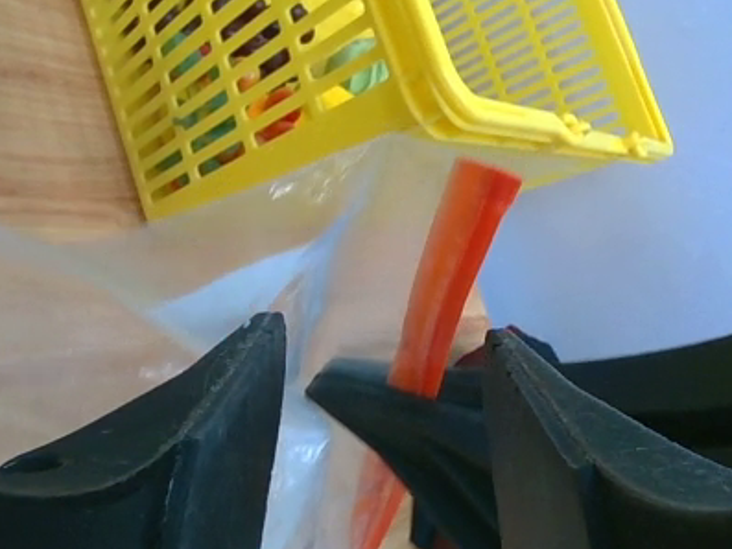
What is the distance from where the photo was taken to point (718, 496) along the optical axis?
0.066m

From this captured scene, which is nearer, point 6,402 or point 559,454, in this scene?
point 559,454

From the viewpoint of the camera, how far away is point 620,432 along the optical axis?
0.300 ft

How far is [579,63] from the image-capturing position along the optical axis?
669 millimetres

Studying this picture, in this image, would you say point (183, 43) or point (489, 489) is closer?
point (489, 489)

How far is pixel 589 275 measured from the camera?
79.1cm

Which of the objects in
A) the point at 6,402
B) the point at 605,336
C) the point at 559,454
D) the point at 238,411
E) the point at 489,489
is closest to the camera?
the point at 559,454

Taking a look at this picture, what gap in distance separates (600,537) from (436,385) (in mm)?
126

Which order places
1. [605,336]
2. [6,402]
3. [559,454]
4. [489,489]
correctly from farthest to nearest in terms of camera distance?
[605,336] → [6,402] → [489,489] → [559,454]

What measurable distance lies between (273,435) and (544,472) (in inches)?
2.63

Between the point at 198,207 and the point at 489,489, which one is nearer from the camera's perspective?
the point at 489,489

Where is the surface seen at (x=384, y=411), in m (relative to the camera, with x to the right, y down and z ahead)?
(0.005, 0.037, 0.194)

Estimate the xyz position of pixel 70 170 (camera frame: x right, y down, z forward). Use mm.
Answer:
(-173, -61, 424)

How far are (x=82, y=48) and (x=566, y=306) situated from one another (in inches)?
22.27

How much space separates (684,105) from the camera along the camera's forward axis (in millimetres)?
726

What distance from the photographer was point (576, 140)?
398mm

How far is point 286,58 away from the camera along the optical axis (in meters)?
0.385

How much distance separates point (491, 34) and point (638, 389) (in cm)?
60.8

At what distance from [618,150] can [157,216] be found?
31.7 cm

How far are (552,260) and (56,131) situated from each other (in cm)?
55.8

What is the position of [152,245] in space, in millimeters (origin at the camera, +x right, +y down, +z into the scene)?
(-133, -18, 451)

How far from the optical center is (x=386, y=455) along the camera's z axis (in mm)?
208

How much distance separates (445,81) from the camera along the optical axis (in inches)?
11.27
